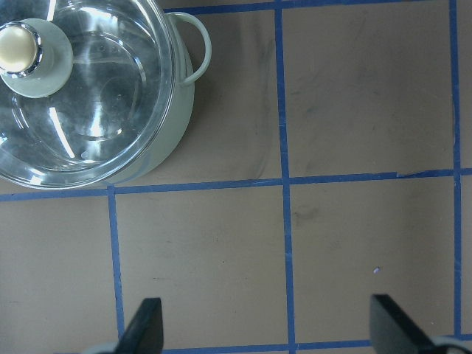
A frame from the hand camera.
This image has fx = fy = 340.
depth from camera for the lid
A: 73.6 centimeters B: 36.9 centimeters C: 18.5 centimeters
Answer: B: 36.9 centimeters
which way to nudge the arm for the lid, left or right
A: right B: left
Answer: B: left
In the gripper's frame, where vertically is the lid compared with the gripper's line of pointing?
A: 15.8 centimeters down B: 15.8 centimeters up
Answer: B: 15.8 centimeters up
